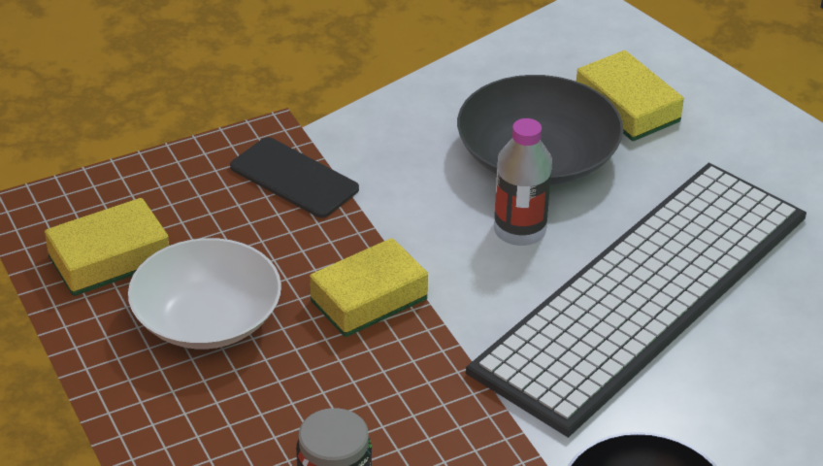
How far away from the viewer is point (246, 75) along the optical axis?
328.7 cm

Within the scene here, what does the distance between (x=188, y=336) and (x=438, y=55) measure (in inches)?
61.97

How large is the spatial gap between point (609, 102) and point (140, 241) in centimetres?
56.8

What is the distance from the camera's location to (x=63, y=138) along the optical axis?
3.143 m

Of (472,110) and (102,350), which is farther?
(472,110)

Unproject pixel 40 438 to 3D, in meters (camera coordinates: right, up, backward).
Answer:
(-0.539, -0.298, -2.624)

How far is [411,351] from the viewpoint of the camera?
184.5 cm

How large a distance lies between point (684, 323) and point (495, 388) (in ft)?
0.714

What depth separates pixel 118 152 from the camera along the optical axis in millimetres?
3115

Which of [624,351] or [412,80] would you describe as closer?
[624,351]

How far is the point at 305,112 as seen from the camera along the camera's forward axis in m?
3.207

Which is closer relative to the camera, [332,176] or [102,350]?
[102,350]

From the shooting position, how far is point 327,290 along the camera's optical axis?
185.5 centimetres

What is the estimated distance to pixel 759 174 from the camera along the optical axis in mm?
2065

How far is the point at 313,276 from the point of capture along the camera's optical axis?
1.871m

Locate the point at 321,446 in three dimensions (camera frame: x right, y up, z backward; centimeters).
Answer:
(-8.0, -18.9, -160.6)

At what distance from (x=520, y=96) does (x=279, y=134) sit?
0.286 meters
